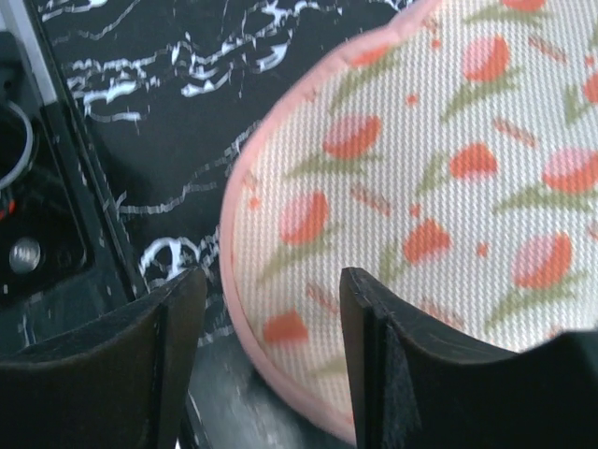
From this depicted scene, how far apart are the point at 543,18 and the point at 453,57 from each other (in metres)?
0.054

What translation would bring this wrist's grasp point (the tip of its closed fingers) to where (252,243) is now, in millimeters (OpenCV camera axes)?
(-12, -9, 47)

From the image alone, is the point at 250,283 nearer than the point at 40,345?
No

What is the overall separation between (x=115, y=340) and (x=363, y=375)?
2.42 inches

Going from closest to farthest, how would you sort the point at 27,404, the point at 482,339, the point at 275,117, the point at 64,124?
the point at 27,404 → the point at 482,339 → the point at 275,117 → the point at 64,124

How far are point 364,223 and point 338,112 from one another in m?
0.058

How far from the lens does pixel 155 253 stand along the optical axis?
0.243 m

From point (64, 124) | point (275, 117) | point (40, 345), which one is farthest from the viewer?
point (64, 124)

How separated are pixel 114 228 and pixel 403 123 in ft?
0.593

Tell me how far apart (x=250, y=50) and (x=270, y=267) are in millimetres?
164

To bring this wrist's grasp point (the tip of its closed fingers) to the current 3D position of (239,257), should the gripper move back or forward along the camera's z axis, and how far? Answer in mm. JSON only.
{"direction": "forward", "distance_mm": 45}

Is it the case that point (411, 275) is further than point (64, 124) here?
No

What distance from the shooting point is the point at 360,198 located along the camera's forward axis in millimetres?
197

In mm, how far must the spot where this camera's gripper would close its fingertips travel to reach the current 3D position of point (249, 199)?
62

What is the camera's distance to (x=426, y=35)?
0.204 metres

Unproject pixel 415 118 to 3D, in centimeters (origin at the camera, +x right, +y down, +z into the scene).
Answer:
(5.7, -5.2, 19.9)

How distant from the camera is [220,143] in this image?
0.261 metres

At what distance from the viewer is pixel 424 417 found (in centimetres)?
6.2

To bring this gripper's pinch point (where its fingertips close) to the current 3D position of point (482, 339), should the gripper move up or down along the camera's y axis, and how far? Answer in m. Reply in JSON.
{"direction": "down", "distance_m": 0.034}

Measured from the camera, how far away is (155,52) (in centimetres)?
28.4

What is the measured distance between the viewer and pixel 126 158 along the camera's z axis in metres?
0.263

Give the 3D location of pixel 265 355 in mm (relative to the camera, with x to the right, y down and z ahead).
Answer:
(-15, 58, 177)

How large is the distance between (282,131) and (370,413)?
0.145 meters

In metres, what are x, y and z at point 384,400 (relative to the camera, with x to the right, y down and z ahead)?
(0.018, 0.038, 0.086)

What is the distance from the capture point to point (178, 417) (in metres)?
0.110

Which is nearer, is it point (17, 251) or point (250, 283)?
point (250, 283)

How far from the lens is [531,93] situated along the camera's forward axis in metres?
0.198
